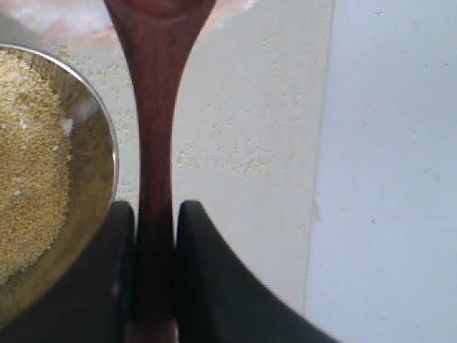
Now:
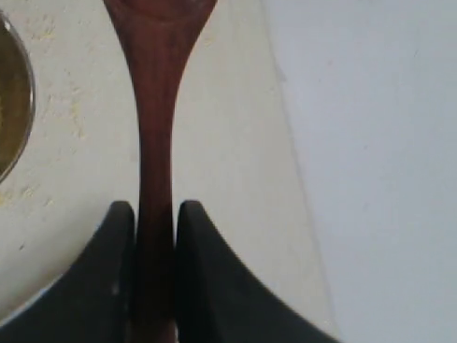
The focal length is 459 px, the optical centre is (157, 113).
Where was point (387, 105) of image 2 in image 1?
[420, 288]
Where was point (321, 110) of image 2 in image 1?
[347, 266]
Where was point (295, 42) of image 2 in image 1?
[340, 190]
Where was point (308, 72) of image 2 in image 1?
[345, 224]
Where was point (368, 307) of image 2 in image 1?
out of view
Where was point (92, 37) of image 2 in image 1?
hidden
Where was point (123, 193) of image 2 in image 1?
hidden
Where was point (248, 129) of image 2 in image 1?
[270, 264]
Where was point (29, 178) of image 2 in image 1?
hidden
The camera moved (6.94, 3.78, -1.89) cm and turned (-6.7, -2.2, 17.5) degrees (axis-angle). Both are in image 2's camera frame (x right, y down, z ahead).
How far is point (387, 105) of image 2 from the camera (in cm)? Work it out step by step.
Same point in image 1: (420, 288)
Lens distortion: small
Corrected for the turn = (420, 288) rotated by (6.7, 2.2, -17.5) degrees = (469, 145)
Parallax in x = 469 - 387 = 82 px
Pixels from centre = 469 - 157 = 312 px
Depth = (focal length * move right - pixels from centre * move ahead) / parallax = (459 * 6.94 - 312 * (-1.89)) / 82 = (3185.46 - (-589.68)) / 82 = 3775.14 / 82 = 46.0 cm
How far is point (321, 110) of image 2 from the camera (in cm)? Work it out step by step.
Same point in image 1: (347, 266)
Lens distortion: small
Corrected for the turn = (347, 266) rotated by (6.7, 2.2, -17.5) degrees = (392, 146)
Parallax in x = 392 - 321 = 71 px
Pixels from centre = 392 - 157 = 235 px
Depth = (focal length * move right - pixels from centre * move ahead) / parallax = (459 * 6.94 - 235 * (-1.89)) / 71 = (3185.46 - (-444.15)) / 71 = 3629.61 / 71 = 51.1 cm
